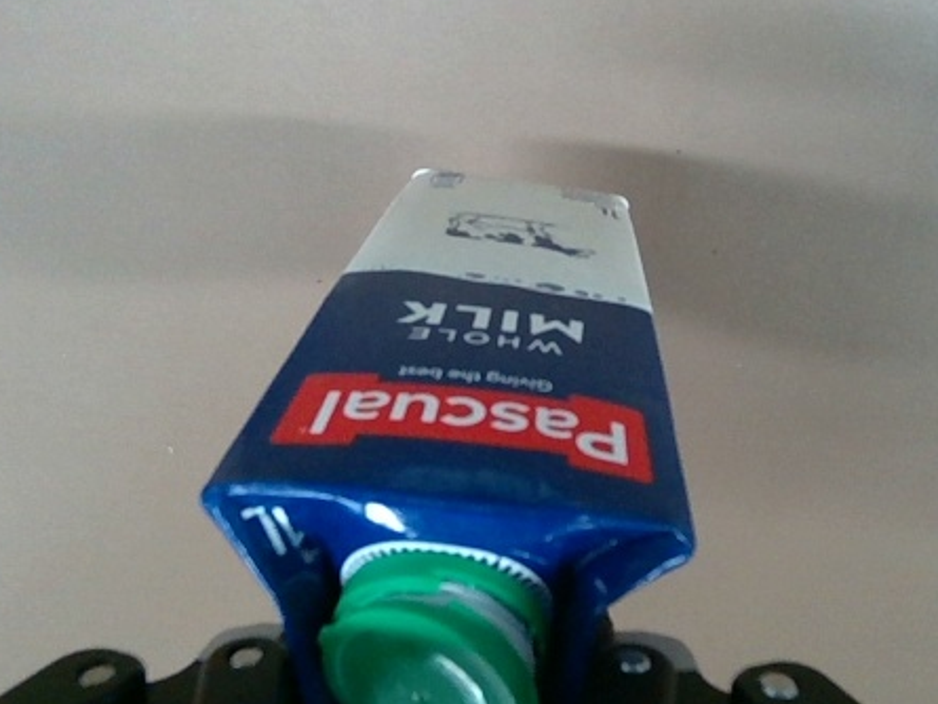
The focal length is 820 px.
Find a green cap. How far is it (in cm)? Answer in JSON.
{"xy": [435, 683], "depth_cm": 11.2}
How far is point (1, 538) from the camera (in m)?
0.55
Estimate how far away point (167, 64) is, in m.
0.42
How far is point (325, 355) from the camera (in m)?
0.14
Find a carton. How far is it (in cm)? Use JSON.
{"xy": [485, 399], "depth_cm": 13.7}
